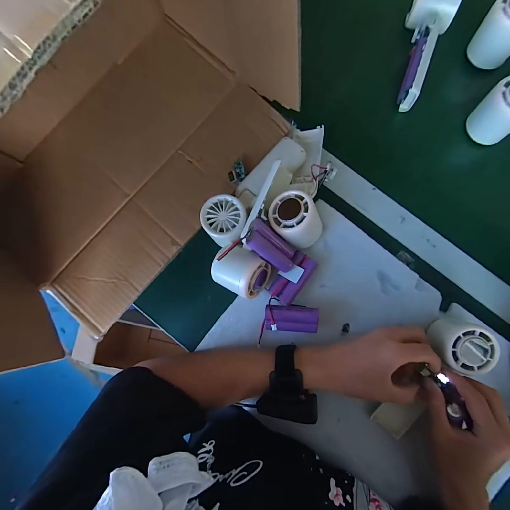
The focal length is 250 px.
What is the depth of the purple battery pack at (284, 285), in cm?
32.2
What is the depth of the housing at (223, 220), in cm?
32.6
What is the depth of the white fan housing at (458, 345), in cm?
29.5
